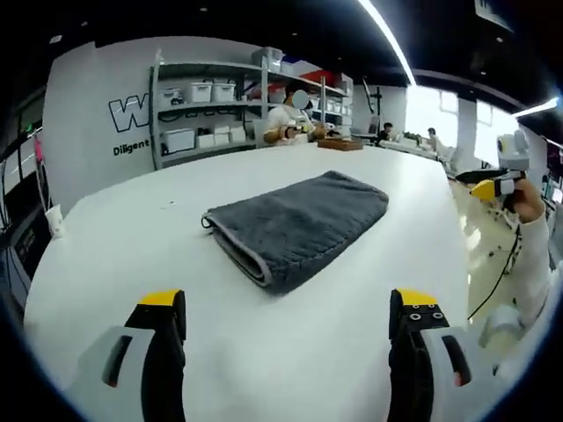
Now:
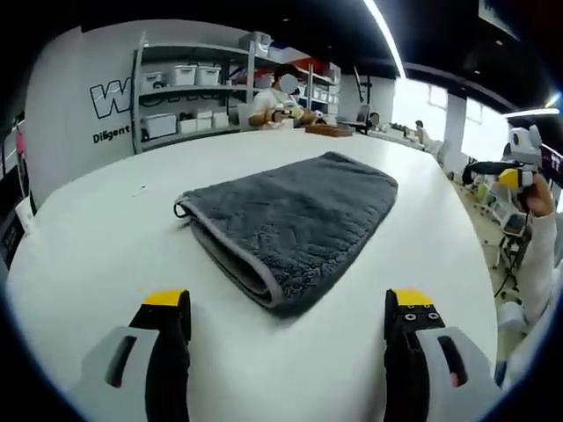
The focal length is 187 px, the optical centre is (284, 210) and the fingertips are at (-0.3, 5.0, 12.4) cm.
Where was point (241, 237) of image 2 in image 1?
[250, 242]
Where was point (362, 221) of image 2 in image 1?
[343, 231]
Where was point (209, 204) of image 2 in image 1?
[228, 218]
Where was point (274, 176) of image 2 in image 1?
[279, 195]
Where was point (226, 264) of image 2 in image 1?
[239, 259]
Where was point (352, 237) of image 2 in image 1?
[330, 243]
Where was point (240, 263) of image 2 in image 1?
[248, 258]
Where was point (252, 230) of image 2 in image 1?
[257, 237]
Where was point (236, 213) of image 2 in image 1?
[247, 225]
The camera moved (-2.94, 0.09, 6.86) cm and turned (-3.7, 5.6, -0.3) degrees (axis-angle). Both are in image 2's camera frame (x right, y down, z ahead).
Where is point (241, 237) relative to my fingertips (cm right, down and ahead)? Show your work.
In image 1: (250, 242)
Lens distortion: too large to triangulate
Estimated depth ≈ 14.7 cm
Right of the camera = (x − centre x) × depth ÷ focal length = (241 − 284) × 14.7 ÷ 187 = -3.4 cm
Down from the camera = (y − centre y) × depth ÷ focal length = (237 − 210) × 14.7 ÷ 187 = 2.1 cm
Offset = (right, down, depth) − fingertips = (-3.4, 2.1, 14.7) − (-0.3, 5.0, 12.4) = (-3.1, -2.9, 2.3) cm
Between the fingers? no
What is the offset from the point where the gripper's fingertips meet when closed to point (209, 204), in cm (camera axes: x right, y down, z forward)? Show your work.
In image 1: (228, 218)
Lens distortion: small
Corrected for the turn = (228, 218) rotated by (3.7, -5.6, 0.3) degrees = (207, 206)
Disparity in x = 207 − 209 = -2 px, too small to triangulate
Estimated depth ≈ 19.4 cm
Right of the camera ≈ -8.3 cm
Down from the camera ≈ -0.7 cm
Offset = (right, down, depth) − fingertips = (-8.3, -0.7, 19.4) − (-0.3, 5.0, 12.4) = (-8.0, -5.7, 7.0) cm
Between the fingers? no
